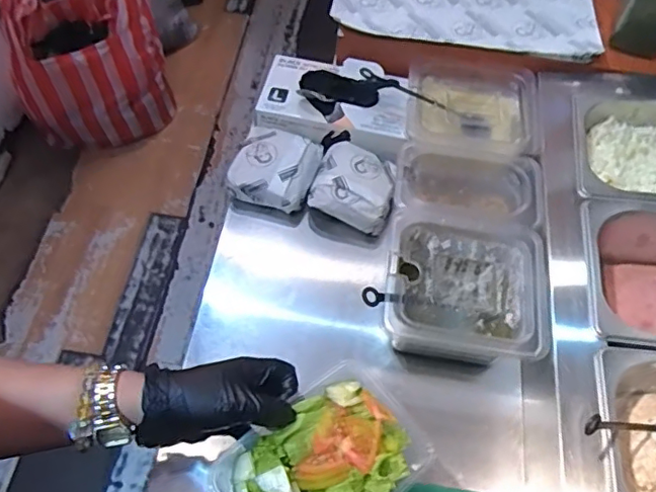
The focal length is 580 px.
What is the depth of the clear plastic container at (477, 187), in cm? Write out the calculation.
Opposite edges: (395, 186), (543, 201)
Actual size ≈ 18.6 cm
Apparent size = sqrt((543 - 395)^2 + (201 - 186)^2) = 149 px
Distance from the camera = focal length * actual size / apparent size = 580 * 18.6 / 149 = 72.4 cm
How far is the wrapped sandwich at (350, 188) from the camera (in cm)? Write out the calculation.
Opposite edges: (316, 174), (390, 210)
Actual size ≈ 10.8 cm
Apparent size = sqrt((390 - 316)^2 + (210 - 174)^2) = 82 px
Distance from the camera = focal length * actual size / apparent size = 580 * 10.8 / 82 = 76.4 cm
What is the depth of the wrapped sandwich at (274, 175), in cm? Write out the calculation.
Opposite edges: (236, 155), (311, 185)
Actual size ≈ 10.9 cm
Apparent size = sqrt((311 - 236)^2 + (185 - 155)^2) = 81 px
Distance from the camera = focal length * actual size / apparent size = 580 * 10.9 / 81 = 78.0 cm
